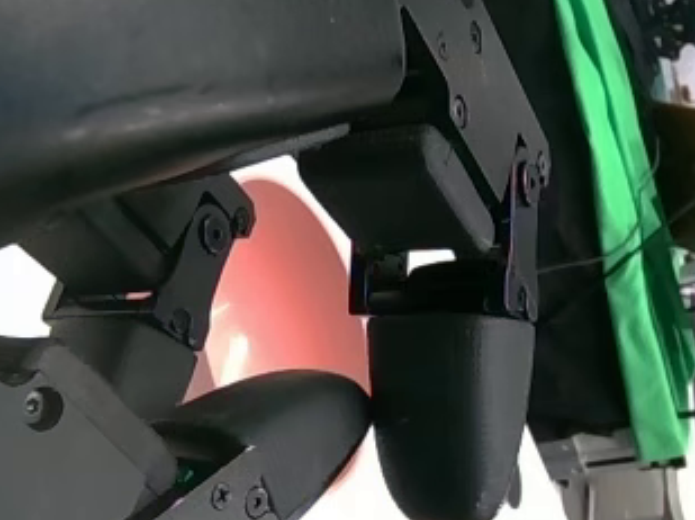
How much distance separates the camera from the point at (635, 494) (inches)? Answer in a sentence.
Measured from the camera, the point at (635, 494) is 95.6 inches away.
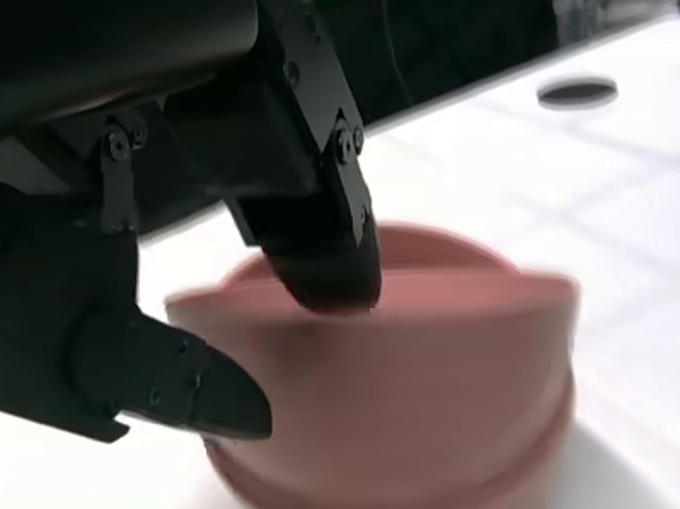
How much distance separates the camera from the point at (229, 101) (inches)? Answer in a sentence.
Measured from the camera, the point at (229, 101) is 4.4 inches away.
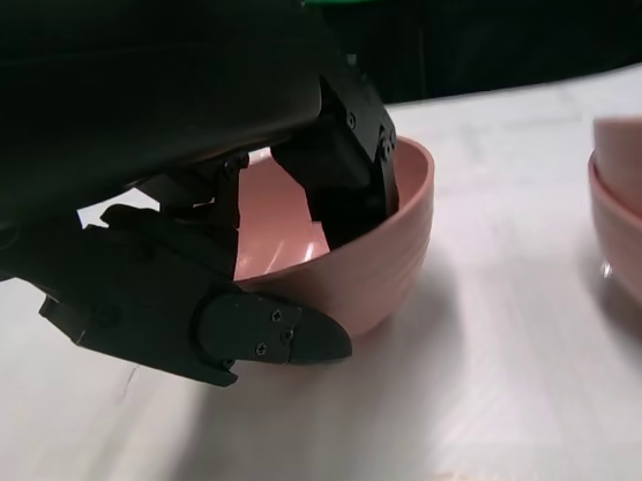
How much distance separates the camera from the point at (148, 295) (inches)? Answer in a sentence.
Measured from the camera, the point at (148, 295) is 3.5 inches away.
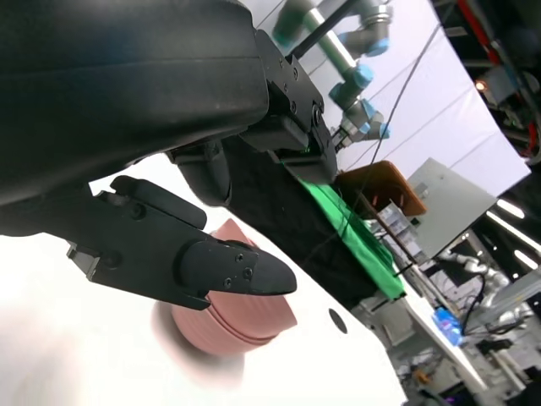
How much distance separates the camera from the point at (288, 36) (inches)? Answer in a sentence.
Measured from the camera, the point at (288, 36) is 57.0 inches away.
